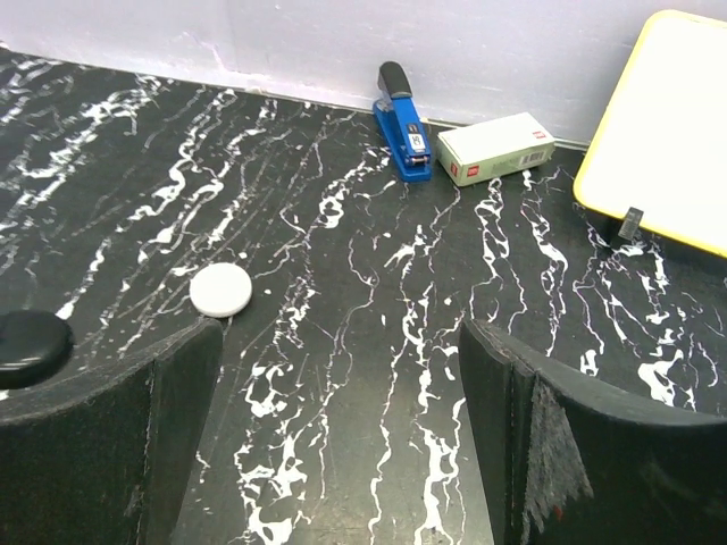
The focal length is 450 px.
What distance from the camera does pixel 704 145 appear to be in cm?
41.0

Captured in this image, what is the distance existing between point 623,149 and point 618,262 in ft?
0.361

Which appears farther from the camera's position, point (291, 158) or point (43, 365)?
point (291, 158)

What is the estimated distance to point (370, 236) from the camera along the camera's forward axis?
0.430 meters

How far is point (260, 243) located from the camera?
16.51 inches

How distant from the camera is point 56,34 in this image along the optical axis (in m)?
0.606

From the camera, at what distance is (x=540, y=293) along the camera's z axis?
0.396 metres

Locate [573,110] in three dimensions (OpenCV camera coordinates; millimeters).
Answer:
(249, -198, 528)

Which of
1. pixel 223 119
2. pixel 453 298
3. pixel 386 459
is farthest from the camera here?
pixel 223 119

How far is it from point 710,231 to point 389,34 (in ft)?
1.266

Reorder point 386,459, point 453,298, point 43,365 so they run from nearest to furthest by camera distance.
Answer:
point 43,365, point 386,459, point 453,298

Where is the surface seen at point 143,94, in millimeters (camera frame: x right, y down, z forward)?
(-280, -231, 562)

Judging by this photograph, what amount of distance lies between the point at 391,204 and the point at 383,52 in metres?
0.205

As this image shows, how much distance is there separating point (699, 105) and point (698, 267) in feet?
0.501

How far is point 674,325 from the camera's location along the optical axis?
380 mm

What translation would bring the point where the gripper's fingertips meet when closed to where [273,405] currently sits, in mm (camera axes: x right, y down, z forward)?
(-58, 77, 176)

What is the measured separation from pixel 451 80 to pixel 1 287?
50.7 cm

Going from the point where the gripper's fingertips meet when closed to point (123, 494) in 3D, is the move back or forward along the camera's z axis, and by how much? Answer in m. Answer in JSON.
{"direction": "back", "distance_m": 0.065}

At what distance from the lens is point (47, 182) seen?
18.07 inches

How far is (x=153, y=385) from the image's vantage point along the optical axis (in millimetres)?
96

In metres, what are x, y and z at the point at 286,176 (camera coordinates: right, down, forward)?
(-0.083, -0.107, 0.478)

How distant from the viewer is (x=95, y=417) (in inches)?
2.94

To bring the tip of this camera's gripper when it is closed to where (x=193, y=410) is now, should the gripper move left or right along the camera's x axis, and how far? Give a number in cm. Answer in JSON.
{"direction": "left", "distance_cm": 3.8}

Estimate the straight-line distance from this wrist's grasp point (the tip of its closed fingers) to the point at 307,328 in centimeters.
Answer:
22.1

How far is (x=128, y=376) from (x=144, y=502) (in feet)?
0.089

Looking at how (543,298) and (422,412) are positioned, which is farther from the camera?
(543,298)

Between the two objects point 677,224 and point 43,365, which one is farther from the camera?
point 677,224
